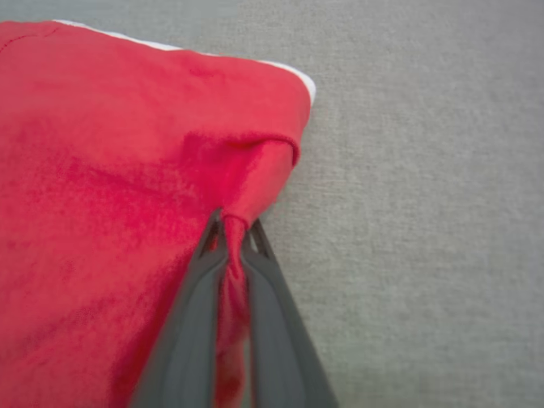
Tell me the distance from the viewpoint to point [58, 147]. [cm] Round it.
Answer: 12
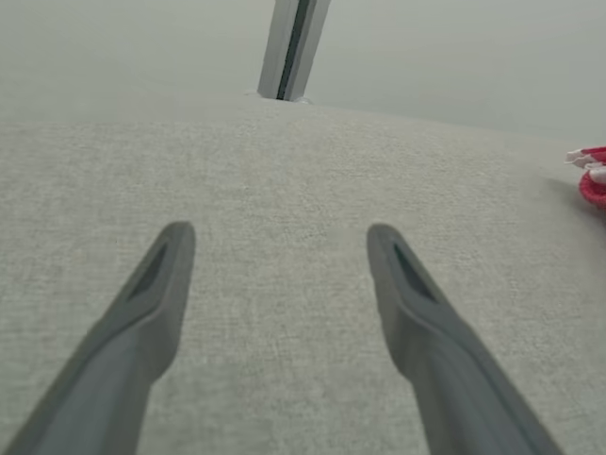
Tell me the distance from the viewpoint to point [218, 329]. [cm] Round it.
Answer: 15
